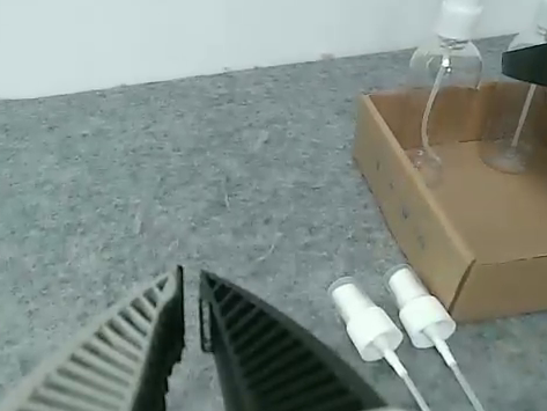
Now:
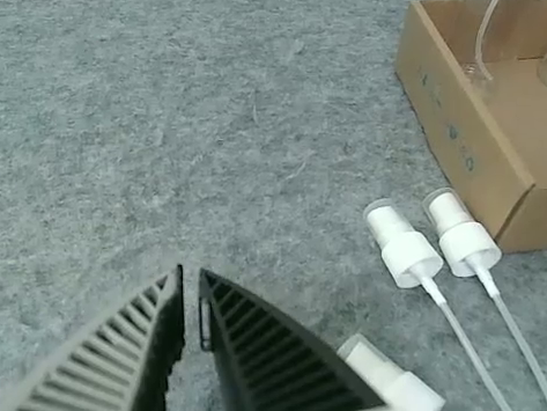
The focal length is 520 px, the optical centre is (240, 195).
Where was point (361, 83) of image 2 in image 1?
[323, 168]
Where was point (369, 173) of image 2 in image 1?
[333, 252]
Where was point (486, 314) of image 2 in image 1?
[446, 383]
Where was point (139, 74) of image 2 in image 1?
[118, 166]
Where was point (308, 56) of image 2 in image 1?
[274, 144]
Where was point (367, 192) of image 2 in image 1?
[332, 271]
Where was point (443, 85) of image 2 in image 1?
[393, 170]
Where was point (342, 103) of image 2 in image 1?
[307, 187]
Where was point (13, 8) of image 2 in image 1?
[0, 108]
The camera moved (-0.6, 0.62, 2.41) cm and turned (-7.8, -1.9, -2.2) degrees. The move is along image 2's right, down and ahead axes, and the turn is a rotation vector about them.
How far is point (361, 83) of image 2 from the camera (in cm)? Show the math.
Same point in image 1: (323, 168)
Lens distortion: small
With the camera's turn undone = (323, 168) rotated by (7.8, 1.9, 2.2) degrees = (345, 99)
Disparity in x = 345 - 361 = -16 px
Pixels from centre = 345 - 240 = 105 px
Depth = (focal length * move right - pixels from centre * move ahead) / disparity = (520 * (-0.6) - 105 * 2.41) / (-16) = (-312 - 253.05) / (-16) = -565.05 / (-16) = 35.3 cm
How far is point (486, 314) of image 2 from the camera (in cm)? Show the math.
Same point in image 1: (446, 383)
Lens distortion: small
With the camera's turn undone = (446, 383) rotated by (7.8, 1.9, 2.2) degrees = (452, 316)
Disparity in x = 452 - 486 = -34 px
Pixels from centre = 452 - 240 = 212 px
Depth = (focal length * move right - pixels from centre * move ahead) / disparity = (520 * (-0.6) - 212 * 2.41) / (-34) = (-312 - 510.92) / (-34) = -822.92 / (-34) = 24.2 cm
